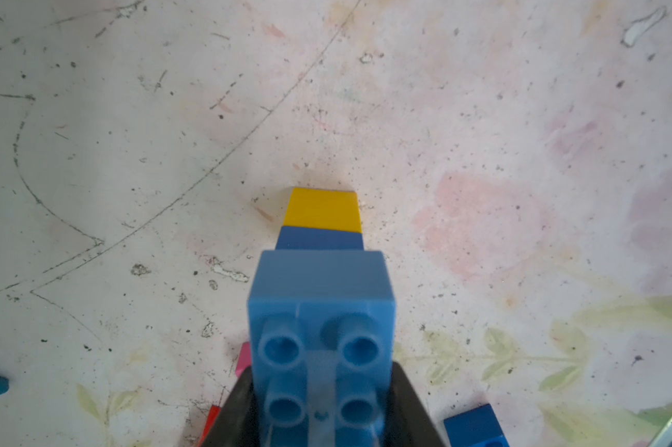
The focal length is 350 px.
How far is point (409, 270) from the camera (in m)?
0.187
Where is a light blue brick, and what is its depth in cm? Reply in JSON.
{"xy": [319, 296], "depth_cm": 7.4}
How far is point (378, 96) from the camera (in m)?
0.156
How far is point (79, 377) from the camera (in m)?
0.217
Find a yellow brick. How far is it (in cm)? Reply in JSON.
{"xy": [319, 208], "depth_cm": 15.1}
